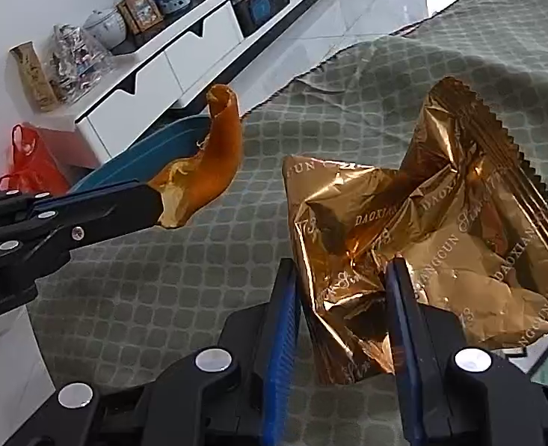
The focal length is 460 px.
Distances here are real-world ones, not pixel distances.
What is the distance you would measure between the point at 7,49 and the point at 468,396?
189.9 centimetres

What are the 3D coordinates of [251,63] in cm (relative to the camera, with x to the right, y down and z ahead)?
(-12.3, -77.7, 217.8)

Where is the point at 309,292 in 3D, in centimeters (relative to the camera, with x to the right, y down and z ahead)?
(0.8, 1.7, 11.3)

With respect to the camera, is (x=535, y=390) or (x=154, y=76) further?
(x=154, y=76)

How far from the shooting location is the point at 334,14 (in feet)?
7.67

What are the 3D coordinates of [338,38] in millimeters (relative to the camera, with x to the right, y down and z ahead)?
(303, -896, 2101)

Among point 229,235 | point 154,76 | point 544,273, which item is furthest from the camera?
point 154,76

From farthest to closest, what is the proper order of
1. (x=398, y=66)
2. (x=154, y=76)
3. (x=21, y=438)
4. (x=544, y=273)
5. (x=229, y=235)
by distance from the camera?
(x=154, y=76) → (x=398, y=66) → (x=229, y=235) → (x=544, y=273) → (x=21, y=438)

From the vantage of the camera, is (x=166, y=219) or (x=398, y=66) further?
(x=398, y=66)

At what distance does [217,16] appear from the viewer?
1927 millimetres

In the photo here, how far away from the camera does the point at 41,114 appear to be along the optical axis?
5.296 ft

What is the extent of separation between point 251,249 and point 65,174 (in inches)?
70.77

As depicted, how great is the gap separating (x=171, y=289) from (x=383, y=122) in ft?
0.50

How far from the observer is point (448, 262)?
0.413 feet

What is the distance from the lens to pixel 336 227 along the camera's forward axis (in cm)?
12.0

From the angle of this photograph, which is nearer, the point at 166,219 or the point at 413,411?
the point at 413,411

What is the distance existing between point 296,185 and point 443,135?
0.153ft

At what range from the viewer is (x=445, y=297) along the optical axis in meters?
0.12

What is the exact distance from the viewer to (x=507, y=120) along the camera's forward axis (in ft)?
0.72

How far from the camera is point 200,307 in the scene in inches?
8.35

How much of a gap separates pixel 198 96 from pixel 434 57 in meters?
1.79

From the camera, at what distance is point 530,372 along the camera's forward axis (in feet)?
0.46

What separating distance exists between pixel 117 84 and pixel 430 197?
5.495 feet
